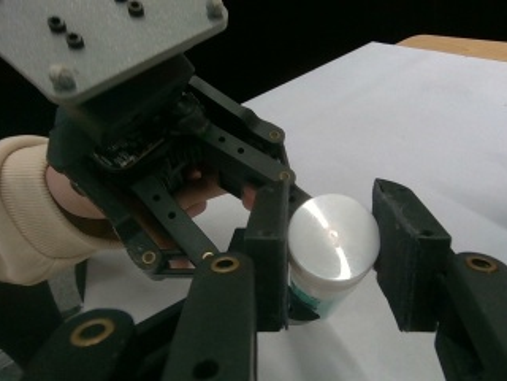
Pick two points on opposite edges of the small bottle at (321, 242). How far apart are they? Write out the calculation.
Actual size ≈ 2.4 cm
Edge pixels: (293, 214), (359, 280)
Size in the image = √((359 - 293)² + (280 - 214)²) = 93 px
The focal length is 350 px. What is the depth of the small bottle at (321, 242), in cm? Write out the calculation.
Distance from the camera = focal length · actual size / size in the image = 350 · 2.4 / 93 = 9.0 cm
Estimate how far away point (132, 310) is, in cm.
25.8
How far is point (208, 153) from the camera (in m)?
0.162
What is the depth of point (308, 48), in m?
1.057
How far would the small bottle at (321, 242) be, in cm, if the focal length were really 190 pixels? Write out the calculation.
Distance from the camera = focal length · actual size / size in the image = 190 · 2.4 / 93 = 4.9 cm
